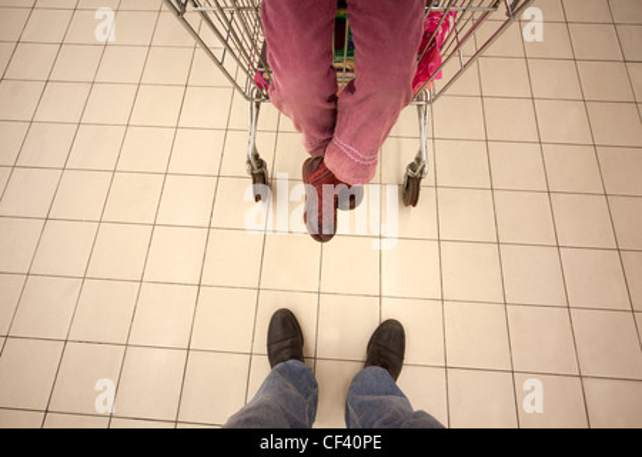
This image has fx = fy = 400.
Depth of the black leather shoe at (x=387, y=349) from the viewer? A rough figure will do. It's about 130 cm away.
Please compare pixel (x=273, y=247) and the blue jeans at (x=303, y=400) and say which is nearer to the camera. The blue jeans at (x=303, y=400) is nearer the lens.
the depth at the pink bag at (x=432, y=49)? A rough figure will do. Maybe 101 cm.
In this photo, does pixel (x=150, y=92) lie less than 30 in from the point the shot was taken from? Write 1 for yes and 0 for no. 0
